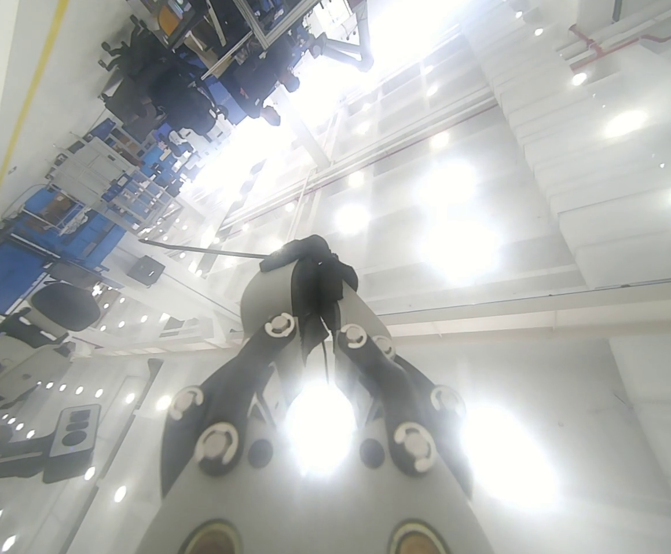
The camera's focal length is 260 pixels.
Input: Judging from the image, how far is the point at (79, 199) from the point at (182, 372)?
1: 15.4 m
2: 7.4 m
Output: 2: 7.4 m
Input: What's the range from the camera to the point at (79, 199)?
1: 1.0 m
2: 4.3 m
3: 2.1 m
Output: 2: 4.3 m
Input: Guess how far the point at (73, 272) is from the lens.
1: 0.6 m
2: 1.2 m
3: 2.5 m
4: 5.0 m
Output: 4: 5.0 m
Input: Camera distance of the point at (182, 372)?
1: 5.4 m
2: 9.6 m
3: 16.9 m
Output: 2: 9.6 m
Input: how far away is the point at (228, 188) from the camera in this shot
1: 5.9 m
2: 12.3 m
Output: 2: 12.3 m
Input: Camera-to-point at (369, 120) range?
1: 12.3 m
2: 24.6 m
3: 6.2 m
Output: 1: 12.3 m
